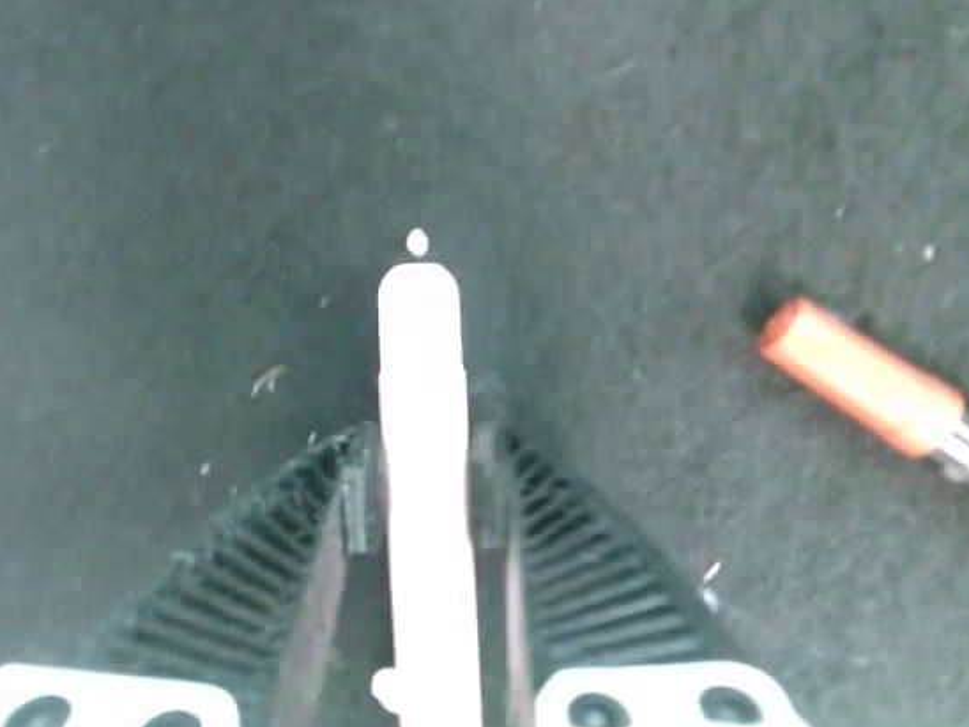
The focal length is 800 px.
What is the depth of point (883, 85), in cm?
11.4
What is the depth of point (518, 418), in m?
0.125
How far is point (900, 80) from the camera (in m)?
0.114
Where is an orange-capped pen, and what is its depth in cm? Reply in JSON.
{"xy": [902, 402], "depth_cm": 11.2}
